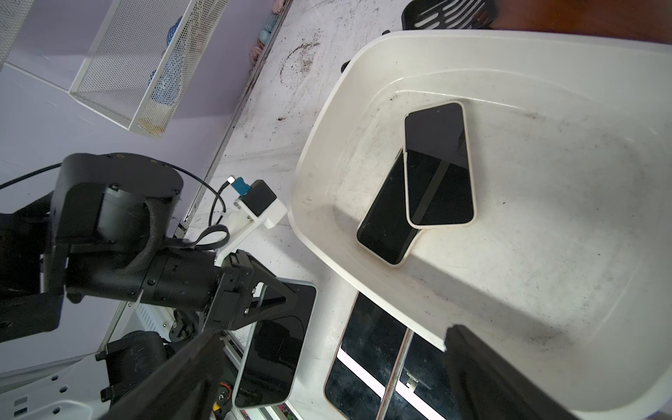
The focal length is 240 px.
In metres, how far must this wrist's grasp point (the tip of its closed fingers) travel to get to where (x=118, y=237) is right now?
0.18

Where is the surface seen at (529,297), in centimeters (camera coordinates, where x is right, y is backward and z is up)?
(20.4, -24.3, -8.8)

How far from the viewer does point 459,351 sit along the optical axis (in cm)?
8.7

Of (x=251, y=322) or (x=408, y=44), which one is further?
(x=408, y=44)

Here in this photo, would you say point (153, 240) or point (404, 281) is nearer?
point (153, 240)

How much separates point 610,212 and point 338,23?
49.3cm

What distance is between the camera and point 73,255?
17.3 cm

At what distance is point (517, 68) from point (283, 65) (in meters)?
0.43

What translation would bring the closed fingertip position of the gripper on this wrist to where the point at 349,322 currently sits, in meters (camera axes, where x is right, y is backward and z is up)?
(0.023, -0.224, -0.097)

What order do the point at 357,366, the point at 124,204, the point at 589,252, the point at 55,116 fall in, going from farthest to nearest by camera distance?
the point at 55,116 > the point at 357,366 > the point at 589,252 > the point at 124,204

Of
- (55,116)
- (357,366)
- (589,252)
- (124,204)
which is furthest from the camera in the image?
(55,116)

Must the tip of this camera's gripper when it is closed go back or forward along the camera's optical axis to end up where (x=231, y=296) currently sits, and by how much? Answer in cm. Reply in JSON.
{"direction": "forward", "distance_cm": 13.0}

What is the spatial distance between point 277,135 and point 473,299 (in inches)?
16.28

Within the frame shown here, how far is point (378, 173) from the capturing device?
0.35m

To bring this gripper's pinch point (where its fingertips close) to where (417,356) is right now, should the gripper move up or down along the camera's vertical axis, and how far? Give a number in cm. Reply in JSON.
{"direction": "down", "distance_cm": 11.2}

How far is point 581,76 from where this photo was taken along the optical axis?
0.774ft

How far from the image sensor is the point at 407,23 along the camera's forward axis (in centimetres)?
37.1

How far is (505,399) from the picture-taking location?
66 mm

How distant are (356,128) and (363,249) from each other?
0.18m

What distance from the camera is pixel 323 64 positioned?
0.46 metres

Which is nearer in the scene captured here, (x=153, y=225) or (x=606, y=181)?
(x=153, y=225)

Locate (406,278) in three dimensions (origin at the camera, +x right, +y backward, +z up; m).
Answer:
(0.095, -0.303, -0.086)

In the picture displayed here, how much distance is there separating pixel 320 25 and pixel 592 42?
43.6 centimetres

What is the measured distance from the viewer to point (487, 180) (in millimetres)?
284

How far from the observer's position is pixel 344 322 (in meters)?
0.33

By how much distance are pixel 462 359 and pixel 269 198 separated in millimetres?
226

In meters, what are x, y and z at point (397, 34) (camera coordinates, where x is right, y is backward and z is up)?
(0.085, -0.306, 0.209)
